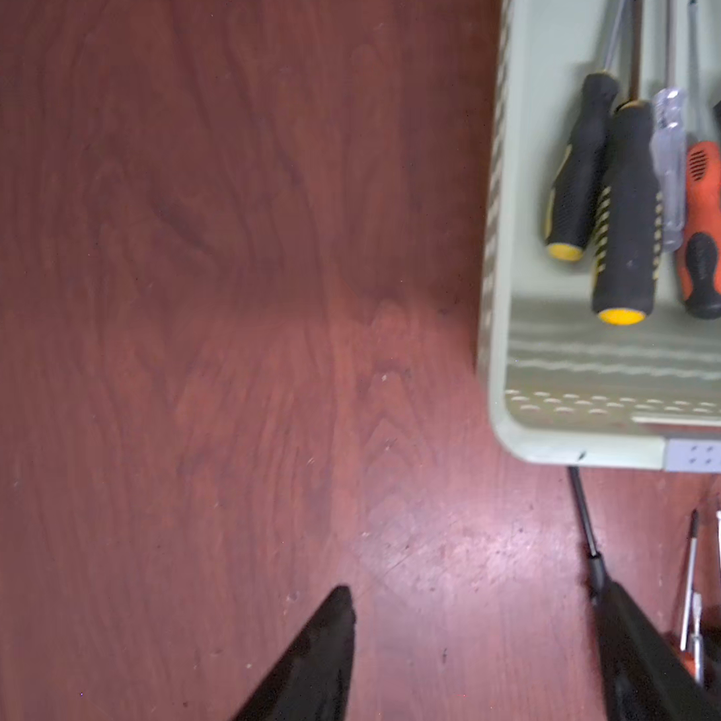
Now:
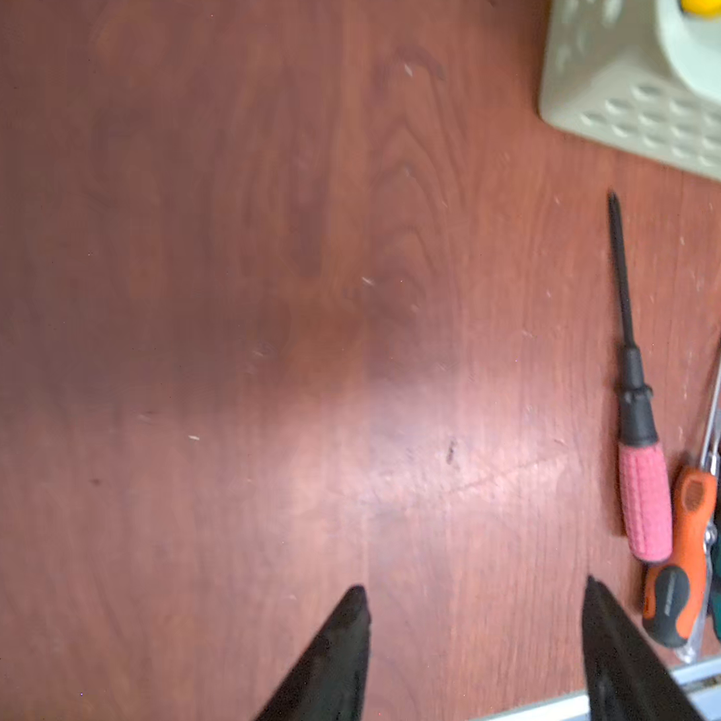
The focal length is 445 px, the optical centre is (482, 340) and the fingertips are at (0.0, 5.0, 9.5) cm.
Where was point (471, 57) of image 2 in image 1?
[431, 356]
